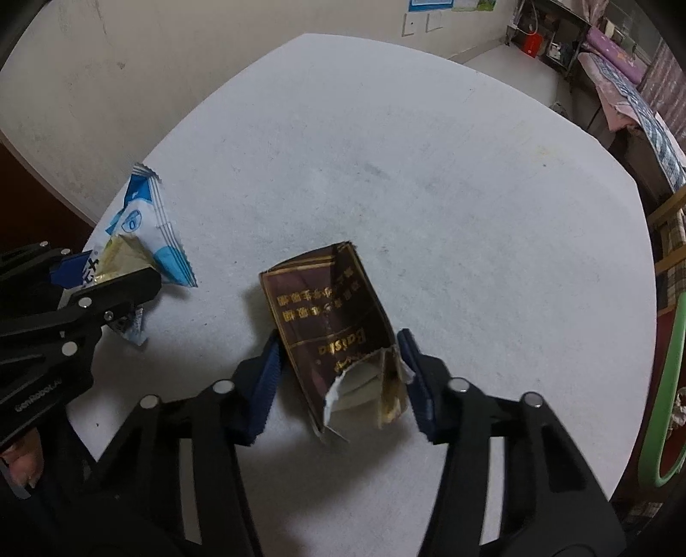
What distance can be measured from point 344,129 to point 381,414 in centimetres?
19.1

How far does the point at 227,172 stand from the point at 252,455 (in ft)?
0.61

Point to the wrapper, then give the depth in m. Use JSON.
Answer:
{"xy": [146, 240], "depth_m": 0.104}

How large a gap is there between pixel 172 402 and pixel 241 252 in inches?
3.85

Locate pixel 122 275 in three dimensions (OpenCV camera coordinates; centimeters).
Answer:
(-10.7, 0.3, 9.6)

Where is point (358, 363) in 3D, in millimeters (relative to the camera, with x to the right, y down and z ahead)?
(7, 41, 108)

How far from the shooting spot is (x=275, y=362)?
10.1 cm

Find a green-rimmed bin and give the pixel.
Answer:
(669, 386)

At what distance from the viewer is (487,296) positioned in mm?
134

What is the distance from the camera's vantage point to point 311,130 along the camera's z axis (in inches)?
7.28

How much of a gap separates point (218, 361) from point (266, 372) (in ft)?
0.18

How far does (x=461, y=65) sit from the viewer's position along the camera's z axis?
0.23 metres

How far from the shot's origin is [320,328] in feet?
0.37

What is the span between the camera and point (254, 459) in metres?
0.11

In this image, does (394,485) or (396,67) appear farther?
(396,67)

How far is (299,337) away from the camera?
109 mm

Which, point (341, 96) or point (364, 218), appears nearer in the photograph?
point (364, 218)

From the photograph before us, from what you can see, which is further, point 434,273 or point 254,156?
point 254,156

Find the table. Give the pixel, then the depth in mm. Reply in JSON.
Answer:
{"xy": [386, 129], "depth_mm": 184}

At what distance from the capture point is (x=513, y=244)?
14.6cm
